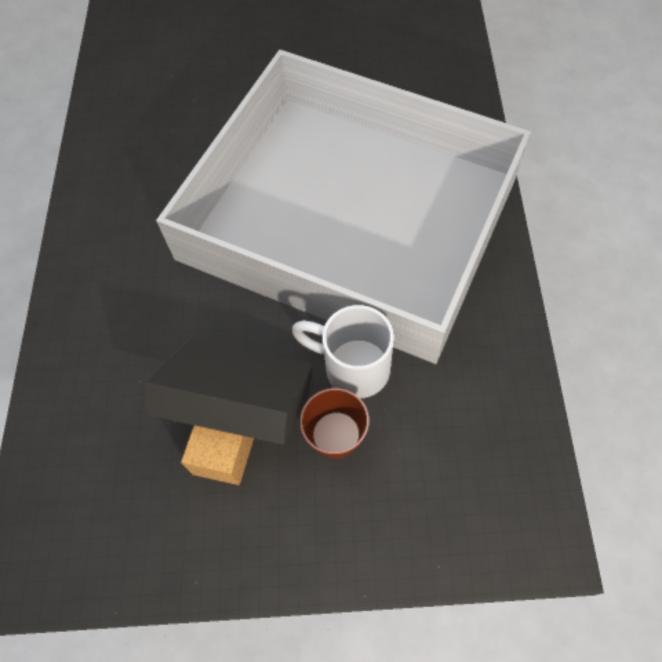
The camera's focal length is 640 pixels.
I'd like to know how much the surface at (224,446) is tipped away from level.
0 deg.
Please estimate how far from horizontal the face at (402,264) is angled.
0 deg.
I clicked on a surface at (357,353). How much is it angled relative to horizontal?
0 deg.
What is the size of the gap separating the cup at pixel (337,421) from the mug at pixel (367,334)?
1 centimetre.
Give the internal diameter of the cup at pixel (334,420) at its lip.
6 centimetres.
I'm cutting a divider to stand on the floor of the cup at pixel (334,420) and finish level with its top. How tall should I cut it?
4 centimetres.
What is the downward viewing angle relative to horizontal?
63 deg.
